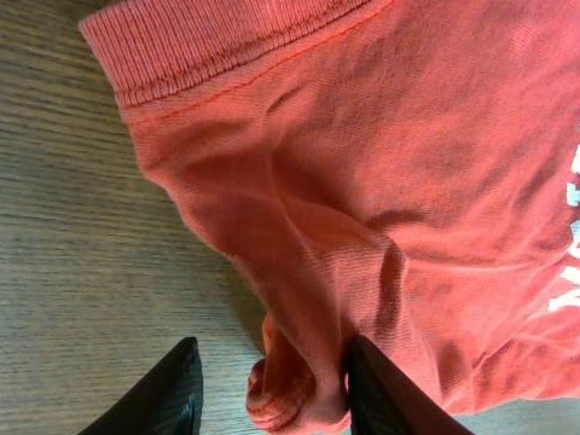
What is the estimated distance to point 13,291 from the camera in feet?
0.344

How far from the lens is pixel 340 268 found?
96mm

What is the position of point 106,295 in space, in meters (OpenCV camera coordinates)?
(-0.054, 0.023, 0.114)

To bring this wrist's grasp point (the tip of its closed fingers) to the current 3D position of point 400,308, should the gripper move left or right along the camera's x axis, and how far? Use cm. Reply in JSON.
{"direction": "right", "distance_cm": 3.4}

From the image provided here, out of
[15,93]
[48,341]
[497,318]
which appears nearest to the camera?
[15,93]

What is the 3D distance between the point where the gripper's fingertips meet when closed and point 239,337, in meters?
0.045

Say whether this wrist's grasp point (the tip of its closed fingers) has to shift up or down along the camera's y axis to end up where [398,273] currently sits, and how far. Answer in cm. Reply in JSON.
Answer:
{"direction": "up", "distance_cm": 1.9}

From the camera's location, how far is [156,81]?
0.087 m

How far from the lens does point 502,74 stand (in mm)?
122

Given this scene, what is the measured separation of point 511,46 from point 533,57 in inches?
0.41

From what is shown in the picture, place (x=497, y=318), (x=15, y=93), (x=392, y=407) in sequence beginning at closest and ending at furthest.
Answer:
1. (x=392, y=407)
2. (x=15, y=93)
3. (x=497, y=318)

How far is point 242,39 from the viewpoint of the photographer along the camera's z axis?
0.091 m

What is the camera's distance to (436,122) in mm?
121

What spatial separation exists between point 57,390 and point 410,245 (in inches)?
4.87

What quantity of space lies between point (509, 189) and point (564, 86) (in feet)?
0.124

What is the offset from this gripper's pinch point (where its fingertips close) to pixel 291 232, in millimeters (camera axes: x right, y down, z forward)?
(4, -30, 1)

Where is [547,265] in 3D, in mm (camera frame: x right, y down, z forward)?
(102, 19, 157)

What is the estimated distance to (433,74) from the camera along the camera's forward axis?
114 mm

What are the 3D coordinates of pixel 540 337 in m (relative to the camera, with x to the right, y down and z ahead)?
(0.114, 0.055, 0.181)

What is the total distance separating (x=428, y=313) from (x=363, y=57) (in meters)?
0.095

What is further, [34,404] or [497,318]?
[497,318]

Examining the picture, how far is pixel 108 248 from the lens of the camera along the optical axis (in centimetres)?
10.9

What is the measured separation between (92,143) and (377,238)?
0.077m

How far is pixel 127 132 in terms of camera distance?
0.099 metres

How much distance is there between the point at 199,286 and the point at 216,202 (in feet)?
0.130

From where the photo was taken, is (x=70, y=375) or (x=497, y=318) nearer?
(x=70, y=375)

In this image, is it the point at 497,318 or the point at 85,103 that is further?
the point at 497,318
